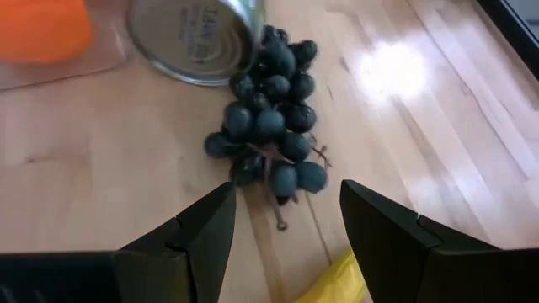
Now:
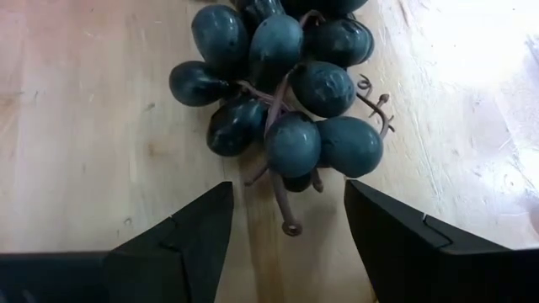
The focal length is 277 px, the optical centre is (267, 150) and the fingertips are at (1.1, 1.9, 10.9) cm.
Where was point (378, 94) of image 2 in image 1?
[320, 144]
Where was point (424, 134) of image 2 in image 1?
[348, 168]
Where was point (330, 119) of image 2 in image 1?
[298, 162]
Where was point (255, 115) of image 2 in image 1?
[258, 163]
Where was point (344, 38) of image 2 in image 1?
[302, 119]
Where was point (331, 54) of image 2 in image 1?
[294, 126]
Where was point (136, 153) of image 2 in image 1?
[177, 189]
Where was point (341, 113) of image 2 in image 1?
[304, 159]
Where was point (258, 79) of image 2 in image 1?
[258, 143]
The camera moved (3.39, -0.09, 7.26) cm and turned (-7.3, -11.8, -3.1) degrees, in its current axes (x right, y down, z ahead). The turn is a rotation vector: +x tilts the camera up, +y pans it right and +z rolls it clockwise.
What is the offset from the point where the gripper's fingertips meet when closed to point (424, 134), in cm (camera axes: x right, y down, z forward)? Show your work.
Same point in image 1: (348, 168)
Lens distortion: small
With the camera's turn undone = (348, 168) rotated by (7.3, 11.8, 3.1) degrees = (415, 139)
Parallax in x = 415 - 424 = -9 px, too small to triangulate
Depth ≈ 12.7 cm
Right of the camera = (x - centre x) × depth / focal length = (424 - 267) × 12.7 / 277 = 7.2 cm
Down from the camera = (y - centre y) × depth / focal length = (134 - 150) × 12.7 / 277 = -0.7 cm
From the fingertips = (right, down, depth) - fingertips = (7.2, -0.7, 12.7) - (1.1, 1.9, 10.9) = (6.1, -2.6, 1.8) cm
If I closed now, would that point be between the fingertips? no
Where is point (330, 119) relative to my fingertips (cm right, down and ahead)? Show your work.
Same point in image 1: (298, 162)
Lens distortion: small
With the camera's turn undone = (298, 162) rotated by (7.3, 11.8, 3.1) degrees = (358, 130)
Parallax in x = 358 - 330 = 28 px
Pixels from centre = 358 - 267 = 91 px
Depth = (focal length × move right - pixels from centre × move ahead) / parallax = (277 × 3.39 - 91 × 7.26) / 28 = (939.03 - 660.66) / 28 = 278.37 / 28 = 9.9 cm
Right of the camera = (x - centre x) × depth / focal length = (330 - 267) × 9.9 / 277 = 2.3 cm
Down from the camera = (y - centre y) × depth / focal length = (119 - 150) × 9.9 / 277 = -1.1 cm
From the fingertips = (right, down, depth) - fingertips = (2.3, -1.1, 9.9) - (1.1, 1.9, 10.9) = (1.2, -3.0, -1.0) cm
If I closed now, would that point be between the fingertips? no
